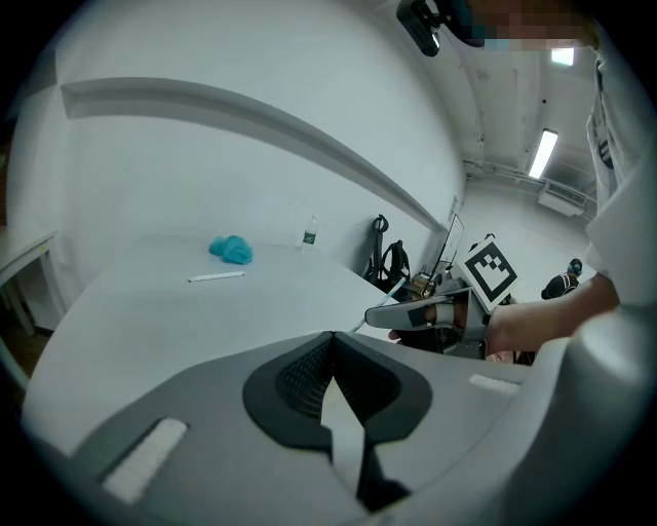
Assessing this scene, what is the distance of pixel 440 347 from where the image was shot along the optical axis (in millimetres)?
170

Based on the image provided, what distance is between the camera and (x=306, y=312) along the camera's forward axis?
1.287 ft

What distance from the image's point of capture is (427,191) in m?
1.733

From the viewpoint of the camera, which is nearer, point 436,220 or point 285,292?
point 285,292

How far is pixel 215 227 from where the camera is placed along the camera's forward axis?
74.4cm

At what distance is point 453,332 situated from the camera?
0.160m

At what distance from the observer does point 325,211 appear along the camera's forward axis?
1.140 metres

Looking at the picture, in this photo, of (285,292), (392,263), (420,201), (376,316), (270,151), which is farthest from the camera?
(420,201)

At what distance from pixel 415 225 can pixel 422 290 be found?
4.310ft

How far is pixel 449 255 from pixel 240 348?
3.621 m

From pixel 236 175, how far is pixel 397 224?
5.664 feet

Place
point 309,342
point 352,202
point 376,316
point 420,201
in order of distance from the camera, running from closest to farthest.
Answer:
point 309,342 → point 376,316 → point 352,202 → point 420,201

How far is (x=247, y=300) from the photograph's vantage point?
14.24 inches

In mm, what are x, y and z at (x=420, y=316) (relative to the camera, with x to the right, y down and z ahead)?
(102, 63, 156)

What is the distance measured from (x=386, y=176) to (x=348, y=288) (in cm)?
109.7

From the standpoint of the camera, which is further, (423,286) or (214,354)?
(423,286)

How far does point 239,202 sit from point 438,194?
259.7cm

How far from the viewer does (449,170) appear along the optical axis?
197.9cm

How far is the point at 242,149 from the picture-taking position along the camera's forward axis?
2.191 feet

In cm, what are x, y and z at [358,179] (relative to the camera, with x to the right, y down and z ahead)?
(24.0, -68.4, 119.5)

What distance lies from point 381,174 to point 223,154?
3.751ft

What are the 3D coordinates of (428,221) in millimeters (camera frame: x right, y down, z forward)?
(1677, -677, 2341)

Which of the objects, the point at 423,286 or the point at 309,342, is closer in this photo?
the point at 309,342
